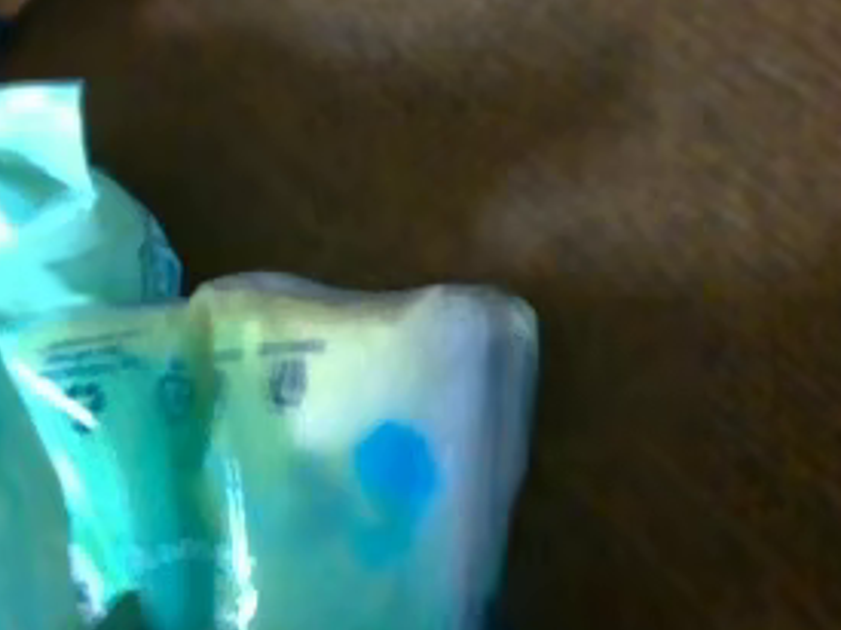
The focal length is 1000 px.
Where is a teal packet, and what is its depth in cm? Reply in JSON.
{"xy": [282, 420], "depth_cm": 7.5}
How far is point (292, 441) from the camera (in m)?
0.07
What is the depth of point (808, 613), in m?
0.08
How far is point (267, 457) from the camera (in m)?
0.07
